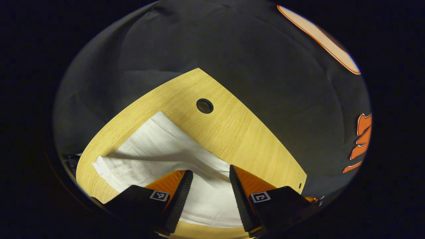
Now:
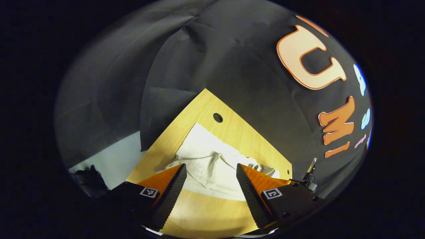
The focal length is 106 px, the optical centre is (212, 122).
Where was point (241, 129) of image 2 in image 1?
[246, 127]
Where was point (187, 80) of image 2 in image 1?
[168, 56]
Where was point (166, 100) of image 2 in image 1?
[148, 83]
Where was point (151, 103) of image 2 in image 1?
[131, 87]
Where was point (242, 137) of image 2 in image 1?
[245, 140]
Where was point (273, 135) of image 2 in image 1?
[293, 140]
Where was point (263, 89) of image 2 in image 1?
[280, 60]
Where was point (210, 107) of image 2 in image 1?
[196, 90]
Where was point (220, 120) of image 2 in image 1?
[209, 110]
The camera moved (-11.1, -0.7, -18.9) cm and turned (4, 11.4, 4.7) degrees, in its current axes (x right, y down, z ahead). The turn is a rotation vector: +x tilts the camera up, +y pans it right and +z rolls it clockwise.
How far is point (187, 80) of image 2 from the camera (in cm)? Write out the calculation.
In image 1: (168, 56)
Lens distortion: too large to triangulate
Estimated depth ≈ 44.7 cm
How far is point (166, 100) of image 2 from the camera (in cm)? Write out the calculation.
In image 1: (148, 83)
Lens distortion: too large to triangulate
Estimated depth ≈ 49.0 cm
